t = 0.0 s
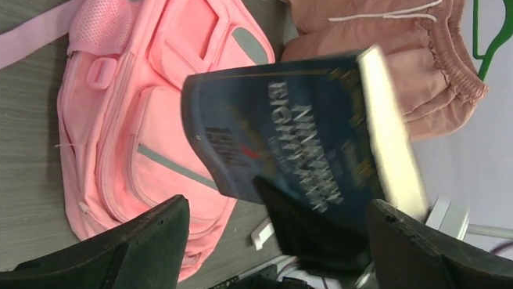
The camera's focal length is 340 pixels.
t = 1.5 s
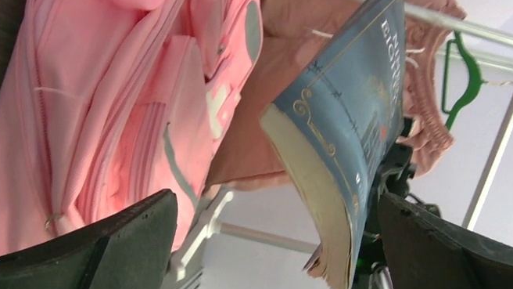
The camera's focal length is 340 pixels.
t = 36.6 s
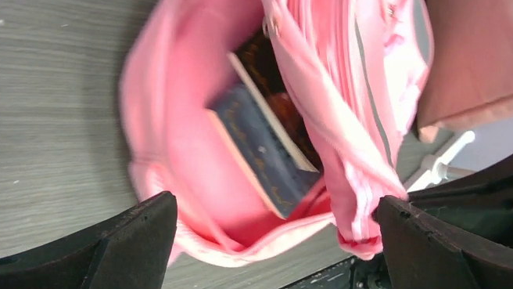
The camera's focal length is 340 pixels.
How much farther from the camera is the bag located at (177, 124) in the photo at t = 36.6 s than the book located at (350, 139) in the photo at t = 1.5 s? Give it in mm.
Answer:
112 millimeters
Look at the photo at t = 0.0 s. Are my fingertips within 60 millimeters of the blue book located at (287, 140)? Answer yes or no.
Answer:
no
